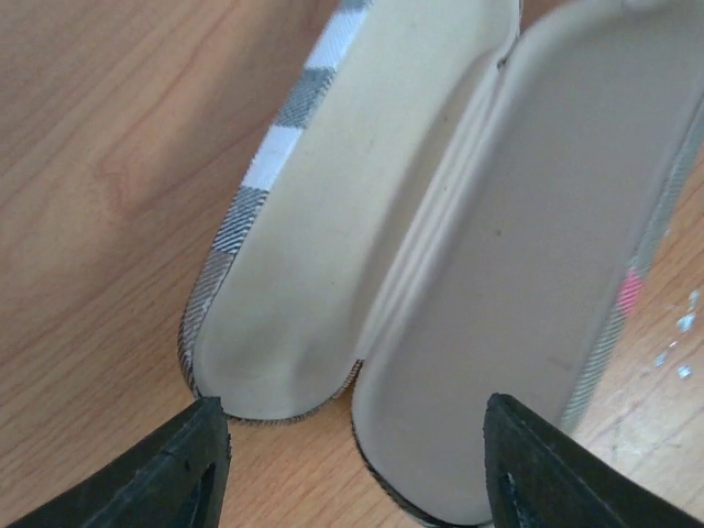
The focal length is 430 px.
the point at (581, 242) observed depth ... 11 centimetres
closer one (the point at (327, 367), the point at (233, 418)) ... the point at (233, 418)
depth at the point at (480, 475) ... 10 centimetres
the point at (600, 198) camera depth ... 11 centimetres
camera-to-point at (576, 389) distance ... 9 centimetres
